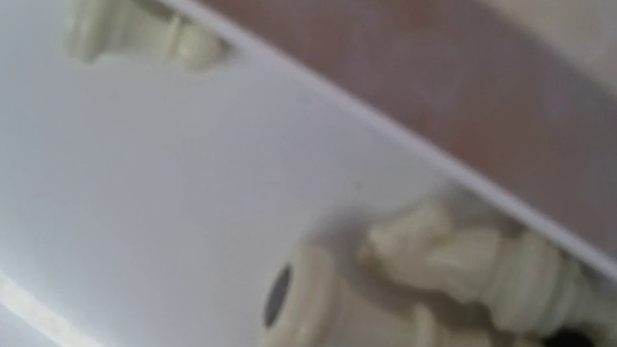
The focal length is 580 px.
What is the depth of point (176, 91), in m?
0.096
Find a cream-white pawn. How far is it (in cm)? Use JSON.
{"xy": [314, 313], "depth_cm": 8.9}
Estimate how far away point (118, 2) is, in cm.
9.0
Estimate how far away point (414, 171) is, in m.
0.099
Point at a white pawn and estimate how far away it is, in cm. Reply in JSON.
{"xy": [536, 290], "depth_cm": 9.6}
